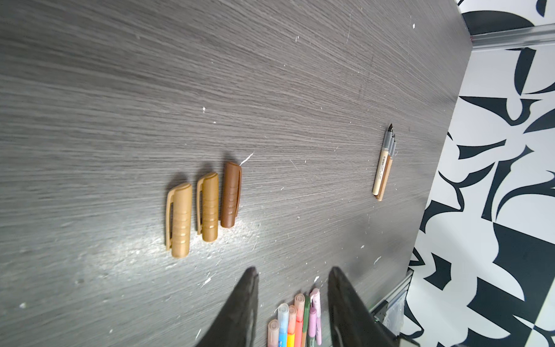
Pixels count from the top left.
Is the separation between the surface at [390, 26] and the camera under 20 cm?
No.
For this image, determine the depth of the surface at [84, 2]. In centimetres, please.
Estimated at 11.5 cm.
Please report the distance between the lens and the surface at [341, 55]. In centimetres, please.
About 24.1 cm.
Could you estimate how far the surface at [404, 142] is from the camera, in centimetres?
Maybe 42.2 cm.
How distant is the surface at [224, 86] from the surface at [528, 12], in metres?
Around 0.748 m, point to point.
